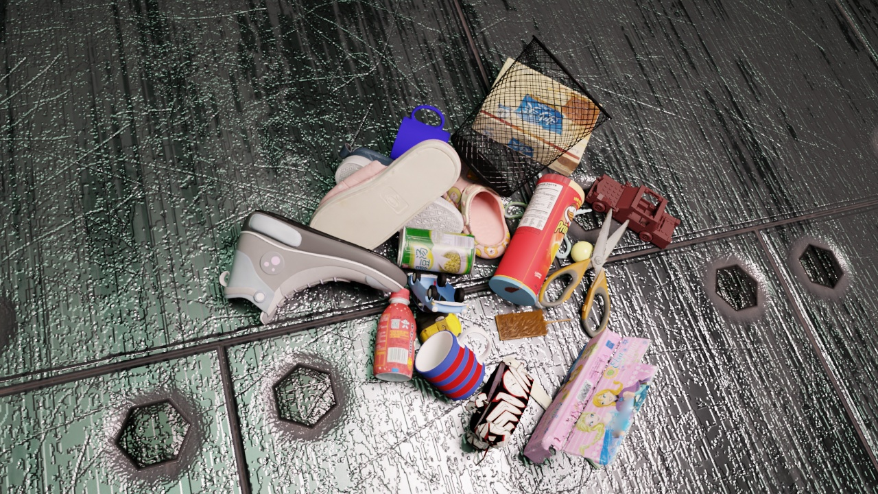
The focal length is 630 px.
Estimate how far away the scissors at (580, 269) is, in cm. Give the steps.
Opposite edges: (612, 208), (550, 306)
Physical span across the view ≈ 19.6 cm
Span in the image = sqrt((612 - 550)^2 + (306 - 208)^2) = 116 px
Depth = focal length * physical span / span in the image = 630 * 19.6 / 116 = 106.4 cm
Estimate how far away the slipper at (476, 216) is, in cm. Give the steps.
Opposite edges: (461, 162), (508, 244)
Physical span across the view ≈ 16.1 cm
Span in the image = sqrt((508 - 461)^2 + (244 - 162)^2) = 95 px
Depth = focal length * physical span / span in the image = 630 * 16.1 / 95 = 106.8 cm
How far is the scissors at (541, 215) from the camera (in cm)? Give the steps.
Opposite edges: (568, 177), (526, 268)
Physical span across the view ≈ 18.0 cm
Span in the image = sqrt((568 - 526)^2 + (268 - 177)^2) = 100 px
Depth = focal length * physical span / span in the image = 630 * 18.0 / 100 = 113.4 cm
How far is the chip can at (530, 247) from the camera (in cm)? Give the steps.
Opposite edges: (564, 176), (509, 301)
Physical span across the view ≈ 22.7 cm
Span in the image = sqrt((564 - 509)^2 + (301 - 176)^2) = 137 px
Depth = focal length * physical span / span in the image = 630 * 22.7 / 137 = 104.4 cm
